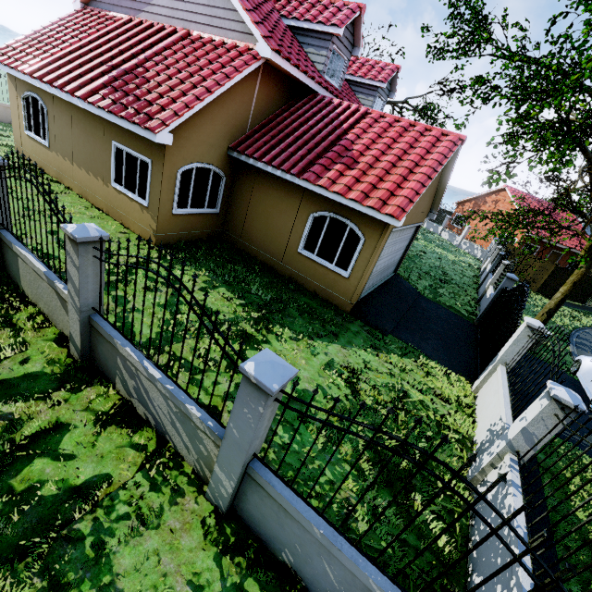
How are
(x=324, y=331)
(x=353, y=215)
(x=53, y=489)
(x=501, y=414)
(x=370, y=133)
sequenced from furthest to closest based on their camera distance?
(x=370, y=133)
(x=353, y=215)
(x=324, y=331)
(x=501, y=414)
(x=53, y=489)

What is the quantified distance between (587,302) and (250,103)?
3427 cm

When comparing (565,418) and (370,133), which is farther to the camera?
(370,133)

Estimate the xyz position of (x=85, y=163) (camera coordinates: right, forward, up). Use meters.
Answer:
(-7.46, 10.49, 4.71)

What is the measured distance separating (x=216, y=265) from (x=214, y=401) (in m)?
5.41

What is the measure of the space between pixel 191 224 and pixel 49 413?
7.49m

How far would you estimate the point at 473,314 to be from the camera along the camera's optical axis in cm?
1403

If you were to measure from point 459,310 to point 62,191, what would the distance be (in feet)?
56.6

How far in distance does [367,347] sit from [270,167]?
628 centimetres

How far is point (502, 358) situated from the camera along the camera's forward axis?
7641 mm

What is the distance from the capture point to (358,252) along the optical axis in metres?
9.03

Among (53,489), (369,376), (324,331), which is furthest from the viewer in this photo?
(324,331)

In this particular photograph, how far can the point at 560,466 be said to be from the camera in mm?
6672

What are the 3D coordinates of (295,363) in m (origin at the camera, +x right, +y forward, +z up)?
(-0.01, 6.74, -1.53)

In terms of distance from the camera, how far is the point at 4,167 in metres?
5.09

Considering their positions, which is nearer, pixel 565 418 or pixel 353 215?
pixel 565 418

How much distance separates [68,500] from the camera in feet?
11.2

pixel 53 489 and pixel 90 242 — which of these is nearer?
pixel 53 489

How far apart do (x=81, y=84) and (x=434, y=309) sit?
14888mm

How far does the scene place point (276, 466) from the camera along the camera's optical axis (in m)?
4.54

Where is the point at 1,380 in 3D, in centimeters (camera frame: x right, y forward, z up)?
(-432, 434, -124)

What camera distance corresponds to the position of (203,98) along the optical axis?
8.13 meters

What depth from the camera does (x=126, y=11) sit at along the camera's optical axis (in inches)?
462
